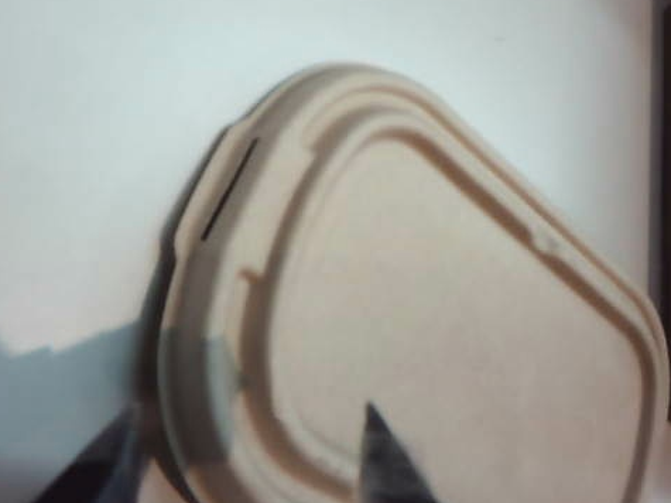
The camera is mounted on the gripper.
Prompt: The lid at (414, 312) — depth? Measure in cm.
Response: About 16.3 centimetres

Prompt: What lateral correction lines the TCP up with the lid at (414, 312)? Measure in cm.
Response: 3.4 centimetres right

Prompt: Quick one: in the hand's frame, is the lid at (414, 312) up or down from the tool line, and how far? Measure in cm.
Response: 3.1 centimetres down

